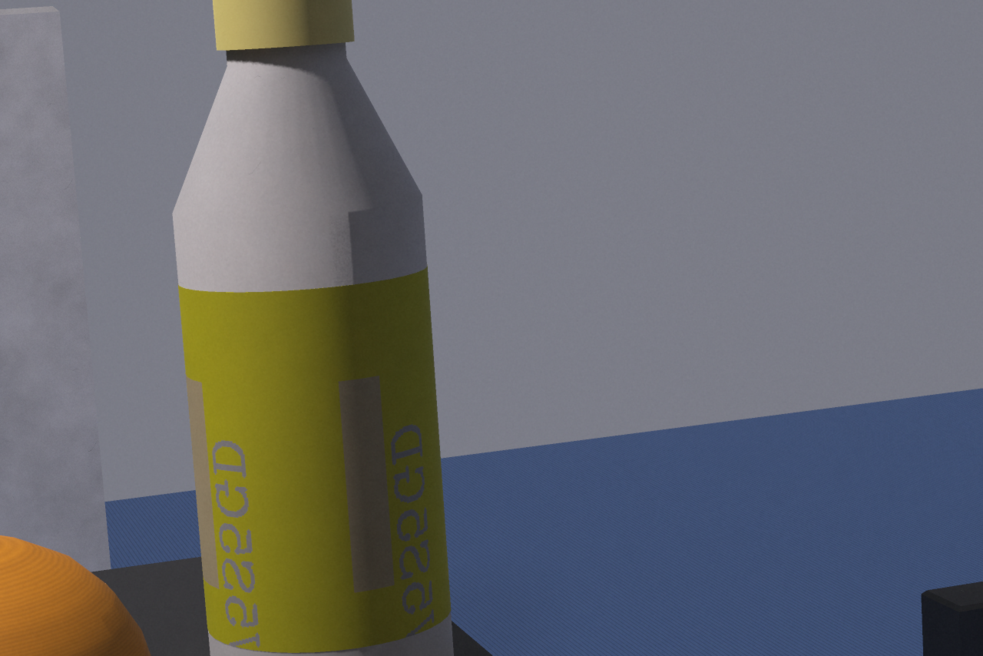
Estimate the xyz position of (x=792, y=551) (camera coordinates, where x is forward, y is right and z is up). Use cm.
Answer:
(407.8, 56.0, -41.7)

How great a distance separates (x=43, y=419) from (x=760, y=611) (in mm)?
2310

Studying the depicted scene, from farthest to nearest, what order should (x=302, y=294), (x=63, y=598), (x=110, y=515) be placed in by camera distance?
(x=110, y=515), (x=302, y=294), (x=63, y=598)

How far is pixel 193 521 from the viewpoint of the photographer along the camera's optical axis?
4632 mm

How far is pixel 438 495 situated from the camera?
484 mm

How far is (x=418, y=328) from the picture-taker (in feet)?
1.555

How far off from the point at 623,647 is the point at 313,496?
3.138m

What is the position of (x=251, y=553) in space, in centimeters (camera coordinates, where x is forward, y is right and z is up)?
(46.9, -5.1, -4.8)

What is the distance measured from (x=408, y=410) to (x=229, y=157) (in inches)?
2.61

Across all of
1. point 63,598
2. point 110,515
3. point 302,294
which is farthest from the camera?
point 110,515

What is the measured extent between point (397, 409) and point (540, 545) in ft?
12.462

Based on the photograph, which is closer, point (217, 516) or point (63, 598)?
point (63, 598)

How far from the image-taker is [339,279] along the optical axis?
458 millimetres

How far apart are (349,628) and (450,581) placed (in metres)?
3.582

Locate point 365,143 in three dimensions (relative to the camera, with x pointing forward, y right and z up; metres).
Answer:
(0.466, -0.027, 0.039)

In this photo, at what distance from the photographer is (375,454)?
0.466m

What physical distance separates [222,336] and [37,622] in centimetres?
11.6

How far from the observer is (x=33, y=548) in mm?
378

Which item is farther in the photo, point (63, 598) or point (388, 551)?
point (388, 551)

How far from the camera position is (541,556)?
4.161 meters

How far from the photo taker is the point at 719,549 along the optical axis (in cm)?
412.8

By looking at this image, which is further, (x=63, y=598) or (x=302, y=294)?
(x=302, y=294)

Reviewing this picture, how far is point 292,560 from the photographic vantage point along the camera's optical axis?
46.5 centimetres
